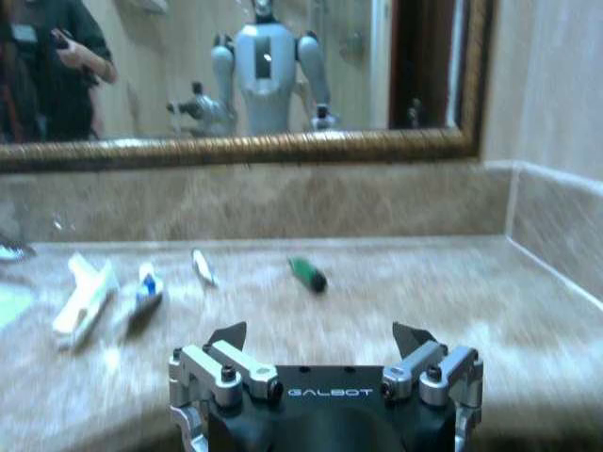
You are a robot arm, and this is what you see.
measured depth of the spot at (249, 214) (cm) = 58.9
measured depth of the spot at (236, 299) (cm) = 42.1
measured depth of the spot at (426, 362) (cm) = 14.0
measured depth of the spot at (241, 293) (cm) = 43.7
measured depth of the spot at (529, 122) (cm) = 55.0
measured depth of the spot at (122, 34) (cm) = 200.6
